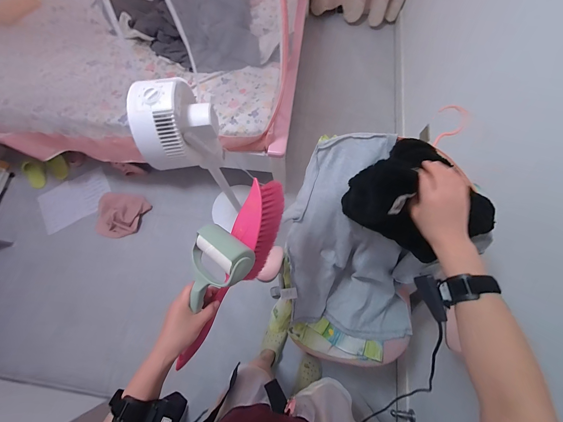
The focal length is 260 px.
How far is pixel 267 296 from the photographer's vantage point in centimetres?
131.1

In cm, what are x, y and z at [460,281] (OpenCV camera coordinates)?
(25.6, 10.1, 37.1)

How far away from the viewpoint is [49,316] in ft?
5.14

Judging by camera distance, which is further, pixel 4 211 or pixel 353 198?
pixel 4 211

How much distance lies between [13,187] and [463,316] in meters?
2.34

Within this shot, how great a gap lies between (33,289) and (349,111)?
226.4 cm

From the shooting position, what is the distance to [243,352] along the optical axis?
4.071ft

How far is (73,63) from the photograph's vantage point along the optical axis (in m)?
1.17

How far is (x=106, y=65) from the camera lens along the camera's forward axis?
1155mm

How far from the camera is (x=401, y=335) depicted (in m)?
0.80

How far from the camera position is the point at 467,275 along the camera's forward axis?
367 mm

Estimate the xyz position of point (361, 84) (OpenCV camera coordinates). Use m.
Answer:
(0.547, -0.860, 1.767)

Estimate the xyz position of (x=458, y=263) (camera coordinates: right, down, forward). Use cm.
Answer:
(26.4, 7.8, 38.5)

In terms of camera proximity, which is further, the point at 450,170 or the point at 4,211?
the point at 4,211

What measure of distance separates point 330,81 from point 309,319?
160.8 cm

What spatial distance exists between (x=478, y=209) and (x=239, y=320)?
113.3 centimetres

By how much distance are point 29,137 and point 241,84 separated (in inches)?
37.35

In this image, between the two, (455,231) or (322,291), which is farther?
(322,291)

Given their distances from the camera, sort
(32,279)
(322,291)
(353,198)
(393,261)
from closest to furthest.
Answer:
(353,198) < (393,261) < (322,291) < (32,279)

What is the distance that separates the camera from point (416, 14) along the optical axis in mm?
1511

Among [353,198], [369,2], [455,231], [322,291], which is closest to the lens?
[455,231]

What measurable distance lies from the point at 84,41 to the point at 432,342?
1956 mm

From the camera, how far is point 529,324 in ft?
1.72
